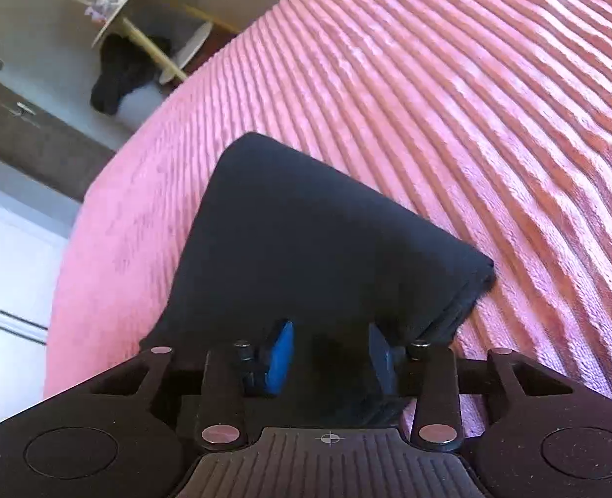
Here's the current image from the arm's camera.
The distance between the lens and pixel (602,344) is 90 millimeters.
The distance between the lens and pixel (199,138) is 364 millimeters.
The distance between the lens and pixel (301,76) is 273 millimeters.
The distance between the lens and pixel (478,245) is 136 millimeters.
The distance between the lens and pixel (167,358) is 84 millimeters.
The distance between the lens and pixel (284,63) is 303 millimeters.
